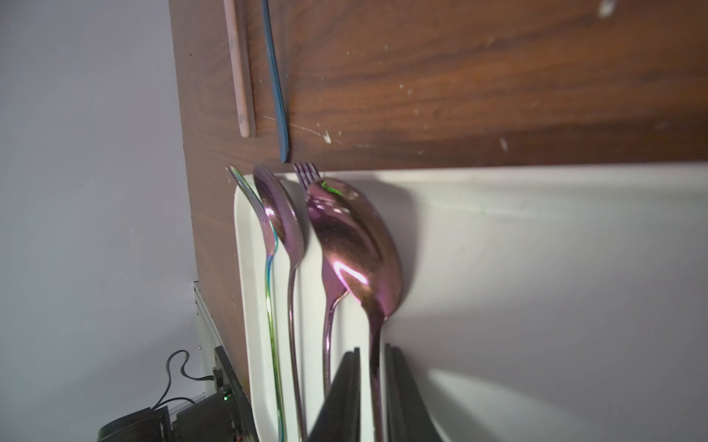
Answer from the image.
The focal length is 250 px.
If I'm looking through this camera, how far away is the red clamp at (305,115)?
Not visible.

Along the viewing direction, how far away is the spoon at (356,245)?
3.3 inches.

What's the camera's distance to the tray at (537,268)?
2.3 inches.

